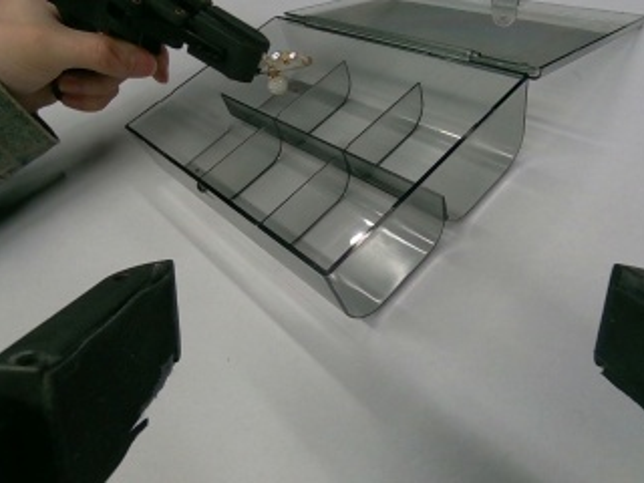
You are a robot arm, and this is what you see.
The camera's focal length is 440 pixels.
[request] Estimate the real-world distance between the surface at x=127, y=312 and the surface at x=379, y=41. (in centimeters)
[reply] 20.9
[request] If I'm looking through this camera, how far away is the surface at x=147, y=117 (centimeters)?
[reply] 26.6
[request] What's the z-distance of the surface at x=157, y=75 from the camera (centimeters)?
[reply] 28.9
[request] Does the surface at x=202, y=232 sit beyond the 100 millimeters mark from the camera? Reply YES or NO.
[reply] YES.
